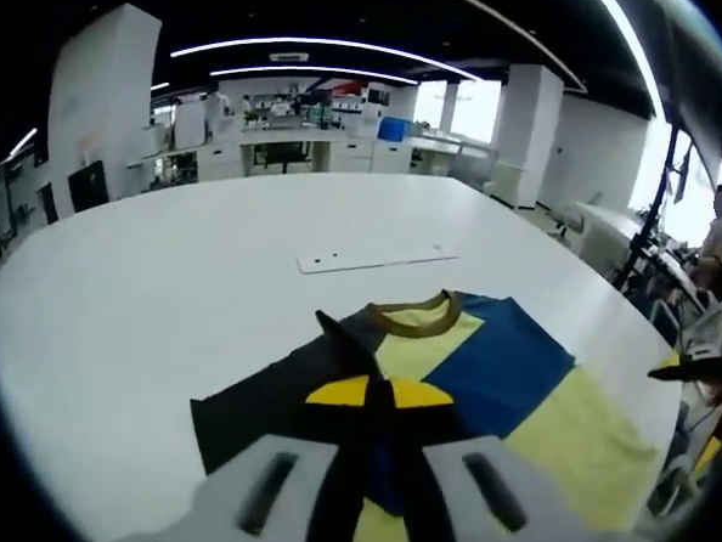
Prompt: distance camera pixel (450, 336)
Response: 29.7 centimetres

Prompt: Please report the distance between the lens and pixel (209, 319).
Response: 28.7 centimetres

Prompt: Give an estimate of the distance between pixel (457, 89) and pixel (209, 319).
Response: 667.9 centimetres

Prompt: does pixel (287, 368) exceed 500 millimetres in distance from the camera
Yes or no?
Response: no

